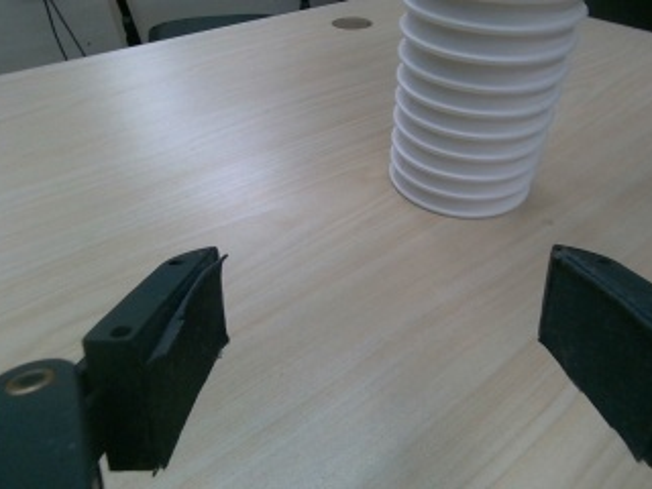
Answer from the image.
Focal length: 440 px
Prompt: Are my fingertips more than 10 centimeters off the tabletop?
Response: No

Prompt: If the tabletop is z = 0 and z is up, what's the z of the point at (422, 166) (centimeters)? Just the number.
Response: 2.8

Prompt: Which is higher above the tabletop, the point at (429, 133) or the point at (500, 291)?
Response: point at (429, 133)

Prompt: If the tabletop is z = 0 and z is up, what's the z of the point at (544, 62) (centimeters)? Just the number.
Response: 8.7

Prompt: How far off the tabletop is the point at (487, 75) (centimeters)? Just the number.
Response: 8.2

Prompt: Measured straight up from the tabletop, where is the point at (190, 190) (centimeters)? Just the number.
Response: 0.0

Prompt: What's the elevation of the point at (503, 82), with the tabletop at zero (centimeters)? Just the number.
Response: 7.9

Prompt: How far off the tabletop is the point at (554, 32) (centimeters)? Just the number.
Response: 10.1

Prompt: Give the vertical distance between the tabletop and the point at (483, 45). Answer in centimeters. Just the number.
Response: 9.5

